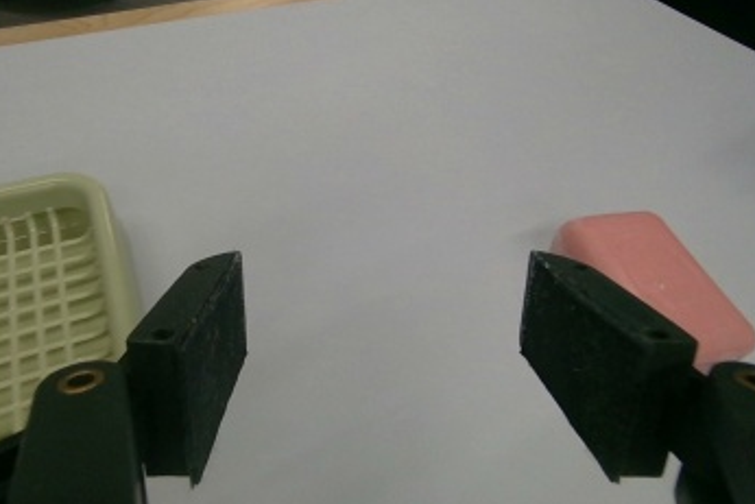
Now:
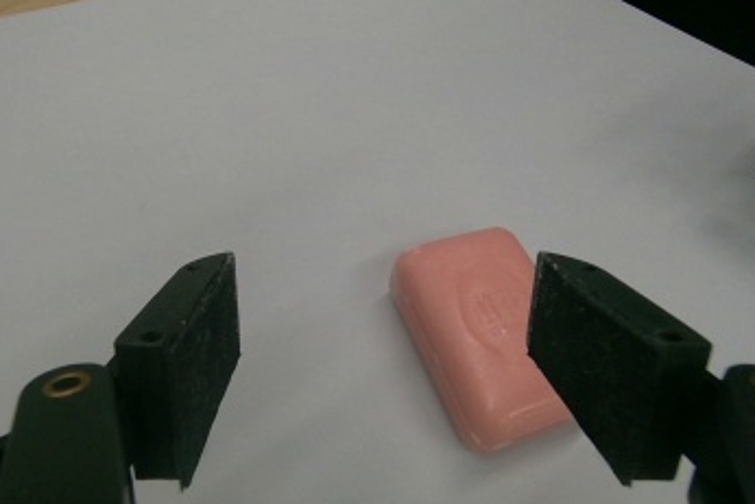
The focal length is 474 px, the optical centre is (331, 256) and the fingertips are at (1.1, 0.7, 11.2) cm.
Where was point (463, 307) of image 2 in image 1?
[625, 266]
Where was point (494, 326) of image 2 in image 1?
[653, 282]
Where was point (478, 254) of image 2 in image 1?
[632, 229]
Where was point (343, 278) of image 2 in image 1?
[505, 243]
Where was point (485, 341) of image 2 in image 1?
[646, 291]
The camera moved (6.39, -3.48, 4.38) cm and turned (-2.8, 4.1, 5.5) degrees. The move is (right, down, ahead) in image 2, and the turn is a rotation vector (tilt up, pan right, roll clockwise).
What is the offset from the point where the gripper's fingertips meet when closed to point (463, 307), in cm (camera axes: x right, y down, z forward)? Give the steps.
Match in image 1: (625, 266)
Lens distortion: small
With the camera's turn undone = (625, 266) rotated by (2.8, -4.1, -5.5) degrees = (579, 217)
Parallax in x = 579 - 463 = 116 px
Pixels from centre = 579 - 331 = 248 px
Depth = (focal length · move right - pixels from centre · move ahead) / parallax = (474 · 6.39 - 248 · 4.38) / 116 = (3028.86 - 1086.24) / 116 = 1942.62 / 116 = 16.7 cm
Right of the camera = (x - centre x) · depth / focal length = (463 - 331) · 16.7 / 474 = 4.7 cm
Down from the camera = (y - centre y) · depth / focal length = (307 - 256) · 16.7 / 474 = 1.8 cm
From the fingertips = (right, down, depth) - fingertips = (4.7, 1.8, 16.7) - (1.1, 0.7, 11.2) = (3.6, 1.1, 5.5) cm
Between the fingers? no
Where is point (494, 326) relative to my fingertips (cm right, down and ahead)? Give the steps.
Match in image 1: (653, 282)
Lens distortion: small
With the camera's turn undone = (653, 282) rotated by (2.8, -4.1, -5.5) degrees = (606, 230)
Parallax in x = 606 - 494 = 112 px
Pixels from centre = 606 - 331 = 275 px
Depth = (focal length · move right - pixels from centre · move ahead) / parallax = (474 · 6.39 - 275 · 4.38) / 112 = (3028.86 - 1204.5) / 112 = 1824.36 / 112 = 16.3 cm
Right of the camera = (x - centre x) · depth / focal length = (494 - 331) · 16.3 / 474 = 5.6 cm
Down from the camera = (y - centre y) · depth / focal length = (326 - 256) · 16.3 / 474 = 2.4 cm
From the fingertips = (right, down, depth) - fingertips = (5.6, 2.4, 16.3) - (1.1, 0.7, 11.2) = (4.5, 1.7, 5.1) cm
Between the fingers? no
